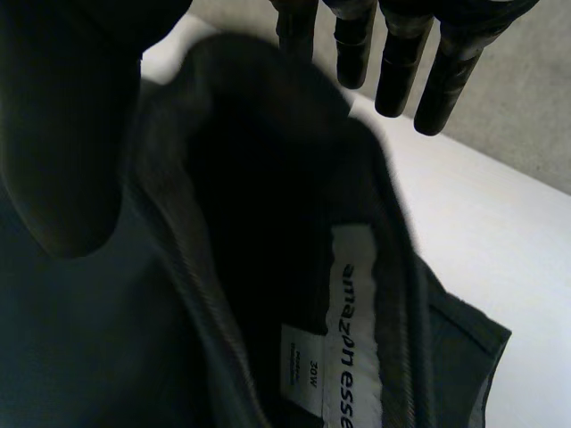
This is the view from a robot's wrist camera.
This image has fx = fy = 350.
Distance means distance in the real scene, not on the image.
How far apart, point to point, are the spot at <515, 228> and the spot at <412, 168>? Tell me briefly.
approx 16.3 centimetres
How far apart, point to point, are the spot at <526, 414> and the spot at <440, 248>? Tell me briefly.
approx 18.8 centimetres
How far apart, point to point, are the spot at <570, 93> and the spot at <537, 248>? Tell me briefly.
approx 25.2 centimetres
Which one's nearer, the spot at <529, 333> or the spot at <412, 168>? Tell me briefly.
It's the spot at <529, 333>.
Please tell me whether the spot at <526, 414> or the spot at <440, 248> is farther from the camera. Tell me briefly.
That would be the spot at <440, 248>.
